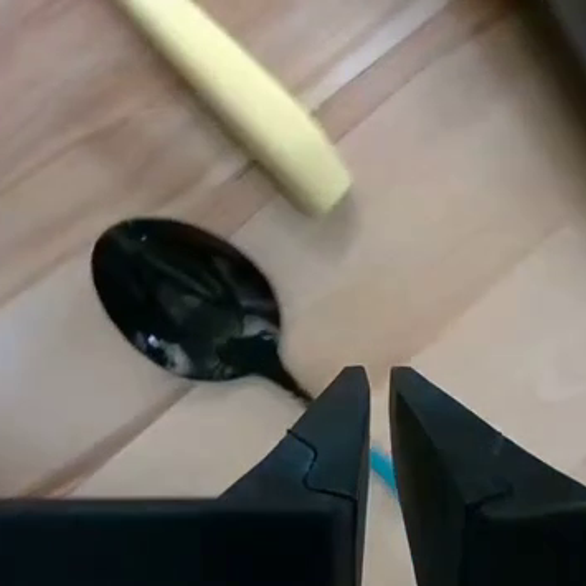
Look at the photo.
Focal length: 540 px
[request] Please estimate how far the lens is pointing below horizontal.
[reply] approximately 74°
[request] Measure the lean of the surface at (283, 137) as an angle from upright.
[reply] approximately 83°
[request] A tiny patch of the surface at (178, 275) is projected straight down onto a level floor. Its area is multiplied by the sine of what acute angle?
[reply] approximately 77°
